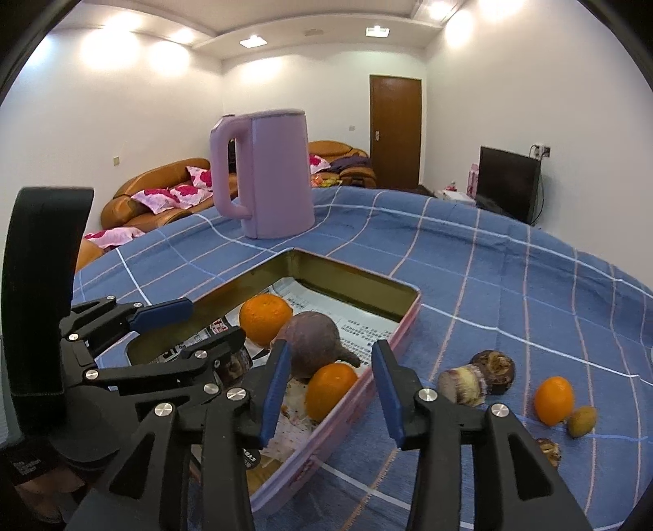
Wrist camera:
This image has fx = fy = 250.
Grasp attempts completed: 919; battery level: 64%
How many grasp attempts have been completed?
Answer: A total of 919 grasp attempts have been completed.
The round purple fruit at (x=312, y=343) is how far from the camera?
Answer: 156 millimetres
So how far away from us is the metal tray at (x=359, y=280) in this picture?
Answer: 230 millimetres
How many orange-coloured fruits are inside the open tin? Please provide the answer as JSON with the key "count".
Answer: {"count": 2}
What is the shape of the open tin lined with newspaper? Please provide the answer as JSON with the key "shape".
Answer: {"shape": "rectangular"}
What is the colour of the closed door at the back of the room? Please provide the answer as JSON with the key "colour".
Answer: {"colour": "brown"}
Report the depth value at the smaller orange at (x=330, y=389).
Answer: 136 millimetres
